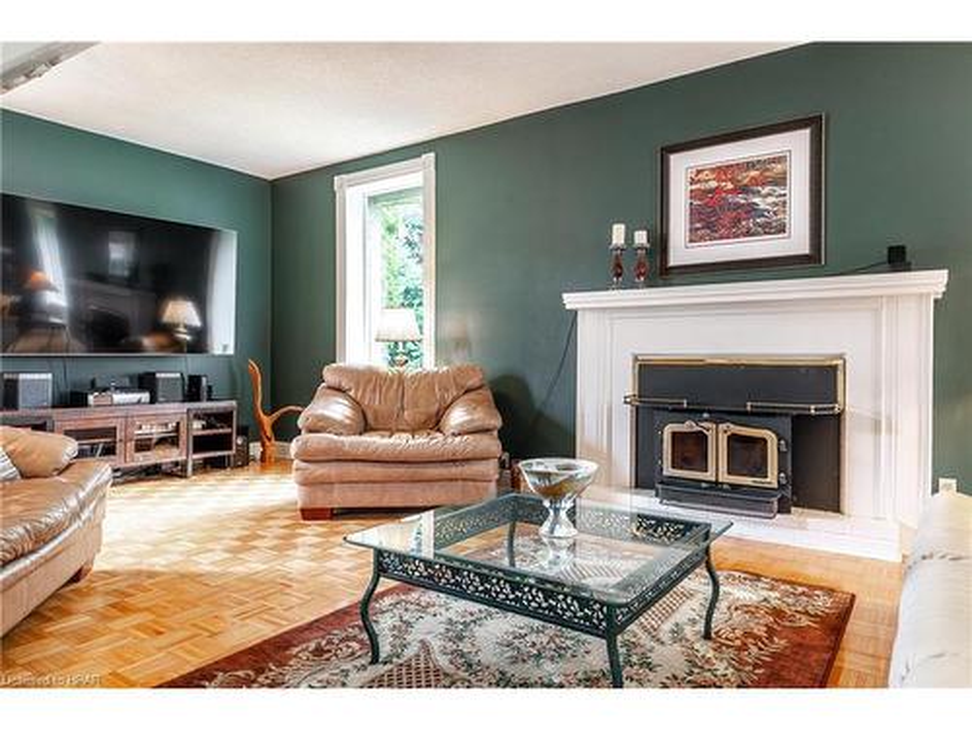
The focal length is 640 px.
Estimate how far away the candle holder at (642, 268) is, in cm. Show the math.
Endpoints: (641, 245), (641, 286)
Actual size ≈ 24.3 cm
Size in the image = 286 − 245 = 41 px
Distance = focal length × actual size ÷ size in the image = 640 × 24.3 ÷ 41 = 379.3 cm
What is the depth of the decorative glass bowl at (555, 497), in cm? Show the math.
Endpoints: (558, 457), (558, 541)
Actual size ≈ 27.3 cm
Size in the image = 541 − 457 = 84 px
Distance = focal length × actual size ÷ size in the image = 640 × 27.3 ÷ 84 = 208.0 cm
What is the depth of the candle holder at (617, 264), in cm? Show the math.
Endpoints: (617, 245), (616, 288)
Actual size ≈ 25.5 cm
Size in the image = √((617 − 616)² + (288 − 245)²) = 43 px
Distance = focal length × actual size ÷ size in the image = 640 × 25.5 ÷ 43 = 379.5 cm
